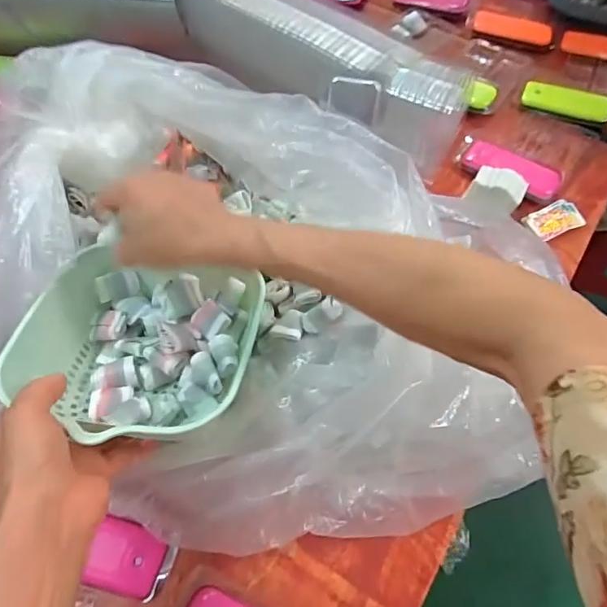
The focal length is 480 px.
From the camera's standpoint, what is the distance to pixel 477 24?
2.108 feet

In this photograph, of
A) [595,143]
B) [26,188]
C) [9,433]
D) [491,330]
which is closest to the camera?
[491,330]

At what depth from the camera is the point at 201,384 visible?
0.372 meters

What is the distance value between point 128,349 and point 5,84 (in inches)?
8.76

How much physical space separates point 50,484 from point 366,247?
0.209 m

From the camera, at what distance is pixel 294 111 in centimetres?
40.7

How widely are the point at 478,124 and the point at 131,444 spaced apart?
505mm

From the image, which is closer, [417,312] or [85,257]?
[417,312]

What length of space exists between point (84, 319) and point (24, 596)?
0.211 m

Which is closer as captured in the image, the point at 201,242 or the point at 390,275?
the point at 390,275

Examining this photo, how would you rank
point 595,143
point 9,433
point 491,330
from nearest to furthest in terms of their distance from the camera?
1. point 491,330
2. point 9,433
3. point 595,143

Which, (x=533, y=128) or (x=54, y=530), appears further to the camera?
(x=533, y=128)

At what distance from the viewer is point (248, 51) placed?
0.529 meters

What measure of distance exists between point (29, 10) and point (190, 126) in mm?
304

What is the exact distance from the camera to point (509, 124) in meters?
0.565

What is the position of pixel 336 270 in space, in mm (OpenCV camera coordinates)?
(19, -19, 276)

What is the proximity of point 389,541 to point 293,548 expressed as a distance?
76 mm

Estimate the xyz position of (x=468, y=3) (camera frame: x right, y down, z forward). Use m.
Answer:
(0.237, -0.432, 0.661)

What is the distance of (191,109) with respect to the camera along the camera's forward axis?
1.348 feet

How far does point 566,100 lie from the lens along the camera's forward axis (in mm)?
566

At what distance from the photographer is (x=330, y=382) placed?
1.228 feet

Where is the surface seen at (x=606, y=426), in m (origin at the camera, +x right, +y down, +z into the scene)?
(0.118, 0.048, 0.184)

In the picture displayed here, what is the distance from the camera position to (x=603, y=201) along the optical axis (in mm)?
513
